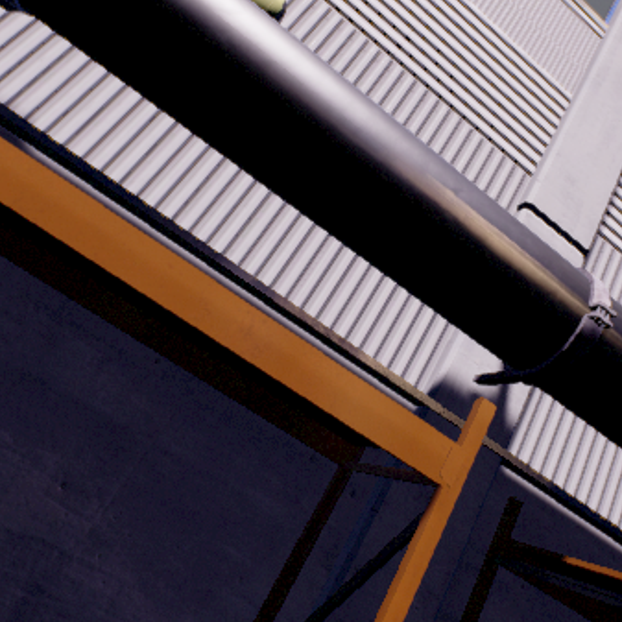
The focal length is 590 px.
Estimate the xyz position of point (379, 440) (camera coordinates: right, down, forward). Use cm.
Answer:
(42, 73, 347)

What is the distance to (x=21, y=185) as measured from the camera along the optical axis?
10.4 feet

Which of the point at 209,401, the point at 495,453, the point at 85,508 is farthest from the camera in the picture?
the point at 495,453

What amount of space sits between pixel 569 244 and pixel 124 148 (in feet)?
15.2

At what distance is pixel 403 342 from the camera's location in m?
5.72

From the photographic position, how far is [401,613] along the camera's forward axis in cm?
335

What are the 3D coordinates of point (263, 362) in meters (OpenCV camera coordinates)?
(-0.23, 0.27, 3.36)

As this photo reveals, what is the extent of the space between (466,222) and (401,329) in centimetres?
171

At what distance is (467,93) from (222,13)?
3.47 m

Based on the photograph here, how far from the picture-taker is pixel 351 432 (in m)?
4.79

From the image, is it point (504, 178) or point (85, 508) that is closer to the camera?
point (85, 508)

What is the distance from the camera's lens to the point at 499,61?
262 inches

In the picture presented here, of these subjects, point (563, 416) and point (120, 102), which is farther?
point (563, 416)

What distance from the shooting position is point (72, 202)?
3.22 m

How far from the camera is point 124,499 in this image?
489 centimetres

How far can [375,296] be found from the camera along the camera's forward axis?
5.72m

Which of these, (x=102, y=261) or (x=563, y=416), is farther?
(x=563, y=416)

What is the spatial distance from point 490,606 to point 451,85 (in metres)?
5.39

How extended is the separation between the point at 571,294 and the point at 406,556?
236cm

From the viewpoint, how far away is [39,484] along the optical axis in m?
4.77

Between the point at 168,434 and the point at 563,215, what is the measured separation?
4.63 metres

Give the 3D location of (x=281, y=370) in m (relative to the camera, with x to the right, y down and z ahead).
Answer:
(-0.13, 0.31, 3.38)

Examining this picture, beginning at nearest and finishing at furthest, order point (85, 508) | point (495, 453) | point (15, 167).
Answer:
point (15, 167), point (85, 508), point (495, 453)
